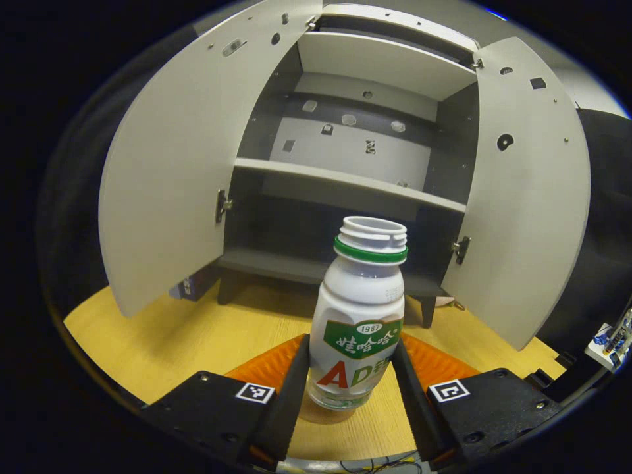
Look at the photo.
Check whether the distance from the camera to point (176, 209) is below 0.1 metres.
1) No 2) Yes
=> 1)
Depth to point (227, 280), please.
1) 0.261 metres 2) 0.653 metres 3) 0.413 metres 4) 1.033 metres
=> 3)
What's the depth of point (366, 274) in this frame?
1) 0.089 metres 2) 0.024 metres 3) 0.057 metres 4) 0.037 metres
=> 1)
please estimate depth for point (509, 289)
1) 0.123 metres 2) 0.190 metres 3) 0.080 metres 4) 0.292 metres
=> 2)
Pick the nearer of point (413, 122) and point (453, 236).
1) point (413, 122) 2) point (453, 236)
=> 2)
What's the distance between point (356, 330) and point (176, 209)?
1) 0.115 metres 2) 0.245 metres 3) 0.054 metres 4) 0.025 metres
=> 2)
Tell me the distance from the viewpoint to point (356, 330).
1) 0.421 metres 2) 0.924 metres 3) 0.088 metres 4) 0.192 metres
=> 3)
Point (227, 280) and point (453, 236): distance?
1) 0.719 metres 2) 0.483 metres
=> 2)
